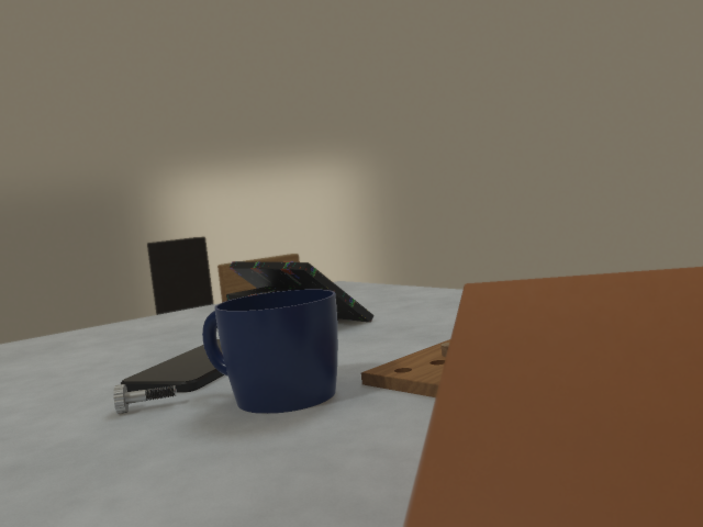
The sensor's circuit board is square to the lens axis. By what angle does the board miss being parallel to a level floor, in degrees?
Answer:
85°.
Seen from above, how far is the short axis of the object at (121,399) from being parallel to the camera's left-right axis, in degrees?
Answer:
79°.
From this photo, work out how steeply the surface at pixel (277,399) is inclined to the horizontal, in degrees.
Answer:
80°.
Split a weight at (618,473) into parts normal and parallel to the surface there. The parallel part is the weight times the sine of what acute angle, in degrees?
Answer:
0°.
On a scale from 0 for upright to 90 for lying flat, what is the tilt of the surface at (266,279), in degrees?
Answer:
49°.
